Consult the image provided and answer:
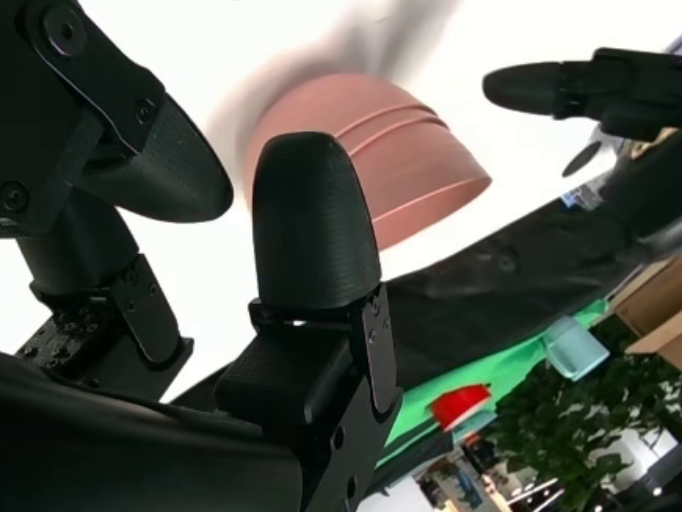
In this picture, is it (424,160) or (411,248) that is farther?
(411,248)

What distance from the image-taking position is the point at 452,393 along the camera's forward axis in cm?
100.6

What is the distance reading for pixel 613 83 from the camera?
0.301 meters

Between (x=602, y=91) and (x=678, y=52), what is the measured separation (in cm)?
38.7

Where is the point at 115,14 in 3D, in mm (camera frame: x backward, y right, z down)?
(-241, -87, -93)

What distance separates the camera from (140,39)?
10.13 inches

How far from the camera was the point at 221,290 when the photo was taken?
1.536ft

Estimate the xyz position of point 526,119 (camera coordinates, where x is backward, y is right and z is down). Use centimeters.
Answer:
(-57.5, 16.7, -12.3)

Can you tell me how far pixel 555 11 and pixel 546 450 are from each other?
13.020 ft

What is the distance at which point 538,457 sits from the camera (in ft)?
13.100

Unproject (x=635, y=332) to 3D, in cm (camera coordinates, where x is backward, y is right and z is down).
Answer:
(-207.6, 98.3, 25.8)

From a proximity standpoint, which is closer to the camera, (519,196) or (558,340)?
(519,196)

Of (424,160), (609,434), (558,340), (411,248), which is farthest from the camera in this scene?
(609,434)

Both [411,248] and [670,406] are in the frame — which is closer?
[411,248]

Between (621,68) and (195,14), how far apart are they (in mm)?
197

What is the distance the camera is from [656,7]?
1.829ft

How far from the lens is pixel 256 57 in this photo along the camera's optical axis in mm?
307

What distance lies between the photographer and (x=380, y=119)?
0.314 meters

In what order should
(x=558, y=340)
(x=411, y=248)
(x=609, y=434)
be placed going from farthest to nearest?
(x=609, y=434)
(x=558, y=340)
(x=411, y=248)

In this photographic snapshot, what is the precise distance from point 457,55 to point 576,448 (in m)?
4.030

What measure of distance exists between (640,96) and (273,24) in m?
0.175

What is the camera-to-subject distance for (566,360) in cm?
102.2

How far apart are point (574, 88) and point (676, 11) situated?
37.3cm
